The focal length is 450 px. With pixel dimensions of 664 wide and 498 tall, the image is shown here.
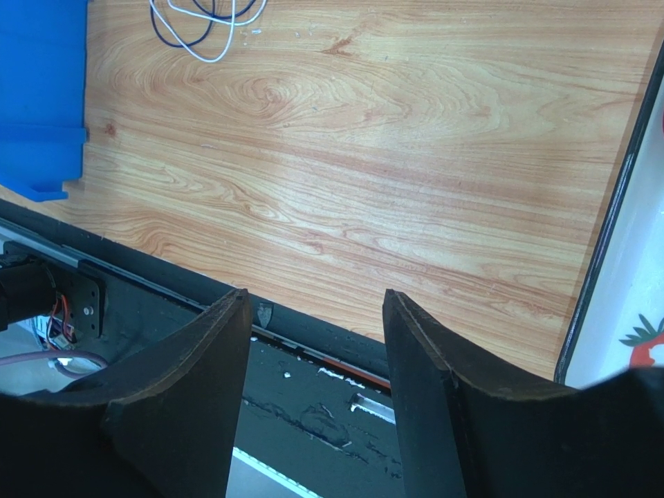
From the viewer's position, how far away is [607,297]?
25.1cm

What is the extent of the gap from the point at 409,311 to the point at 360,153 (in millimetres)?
217

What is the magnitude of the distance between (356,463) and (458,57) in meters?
0.307

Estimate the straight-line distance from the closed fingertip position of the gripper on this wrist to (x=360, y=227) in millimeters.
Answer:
183

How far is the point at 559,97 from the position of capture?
0.836ft

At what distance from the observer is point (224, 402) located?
0.108 m

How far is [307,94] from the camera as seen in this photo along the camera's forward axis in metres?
0.329

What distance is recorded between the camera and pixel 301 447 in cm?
38.3

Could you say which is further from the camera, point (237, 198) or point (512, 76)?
point (237, 198)

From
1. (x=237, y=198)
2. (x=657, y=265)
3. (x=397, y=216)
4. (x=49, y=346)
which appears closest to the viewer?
(x=657, y=265)

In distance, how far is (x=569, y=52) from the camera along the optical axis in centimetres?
24.9

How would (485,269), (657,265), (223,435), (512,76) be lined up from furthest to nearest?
(485,269)
(512,76)
(657,265)
(223,435)

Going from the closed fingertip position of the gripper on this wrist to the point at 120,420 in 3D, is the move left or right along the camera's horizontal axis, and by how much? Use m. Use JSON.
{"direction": "left", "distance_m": 0.020}

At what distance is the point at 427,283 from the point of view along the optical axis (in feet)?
1.020

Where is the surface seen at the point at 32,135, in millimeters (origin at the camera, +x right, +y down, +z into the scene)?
(-278, -105, 401)

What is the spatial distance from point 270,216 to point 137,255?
19.2 cm

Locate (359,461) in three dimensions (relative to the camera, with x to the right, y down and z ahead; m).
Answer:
(0.022, 0.170, 0.357)

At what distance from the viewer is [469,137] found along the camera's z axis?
281mm

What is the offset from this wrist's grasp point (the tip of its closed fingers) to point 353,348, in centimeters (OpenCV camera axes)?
(2.3, 6.5, 21.9)

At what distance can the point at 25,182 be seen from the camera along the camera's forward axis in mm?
412

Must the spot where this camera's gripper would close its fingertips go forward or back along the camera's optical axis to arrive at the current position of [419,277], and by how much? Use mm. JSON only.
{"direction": "forward", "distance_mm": 163}

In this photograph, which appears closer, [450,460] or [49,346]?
[450,460]

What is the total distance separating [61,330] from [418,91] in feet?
1.649

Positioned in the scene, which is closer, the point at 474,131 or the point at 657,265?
the point at 657,265

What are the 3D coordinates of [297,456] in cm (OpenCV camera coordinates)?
(-3.1, 18.0, 38.7)

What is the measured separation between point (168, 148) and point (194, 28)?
0.106 m

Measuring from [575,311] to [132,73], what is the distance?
1.355 ft
